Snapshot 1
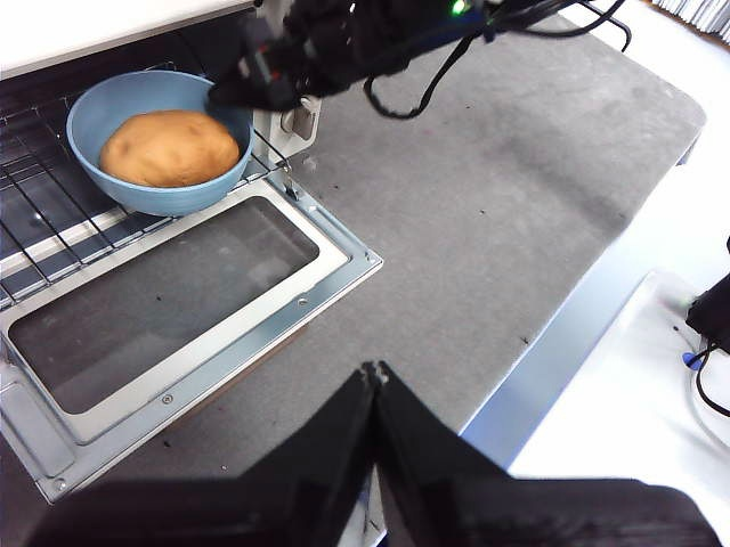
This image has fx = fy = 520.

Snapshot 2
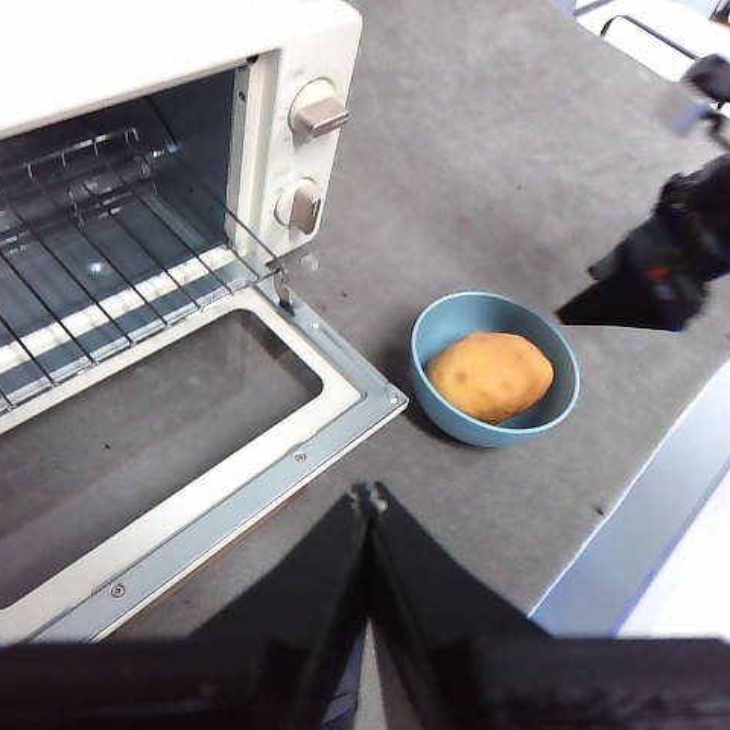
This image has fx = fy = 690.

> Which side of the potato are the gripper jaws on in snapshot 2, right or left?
left
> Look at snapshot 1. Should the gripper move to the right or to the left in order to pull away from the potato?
right
